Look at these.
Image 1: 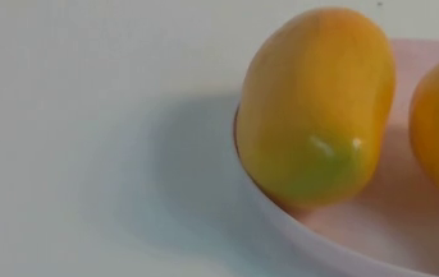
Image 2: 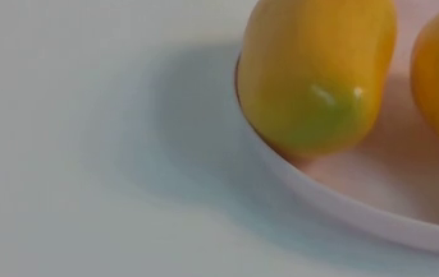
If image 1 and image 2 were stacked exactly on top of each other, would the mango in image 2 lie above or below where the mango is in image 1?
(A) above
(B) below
A

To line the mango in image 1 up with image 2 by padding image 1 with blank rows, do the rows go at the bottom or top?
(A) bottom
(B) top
A

